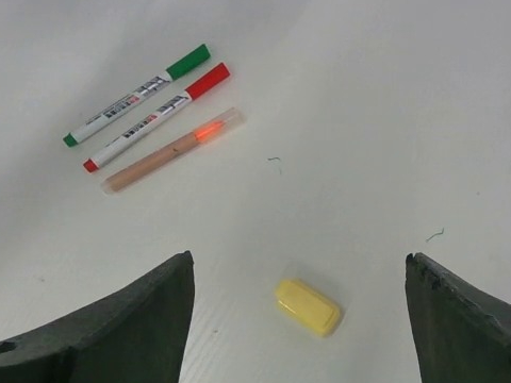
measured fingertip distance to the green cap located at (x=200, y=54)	29 centimetres
